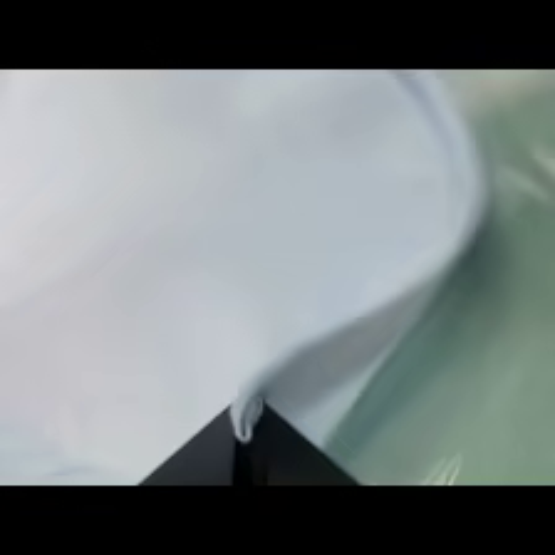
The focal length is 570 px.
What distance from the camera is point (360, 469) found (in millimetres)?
209

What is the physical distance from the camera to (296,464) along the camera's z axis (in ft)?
0.47

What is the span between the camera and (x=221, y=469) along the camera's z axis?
140 millimetres
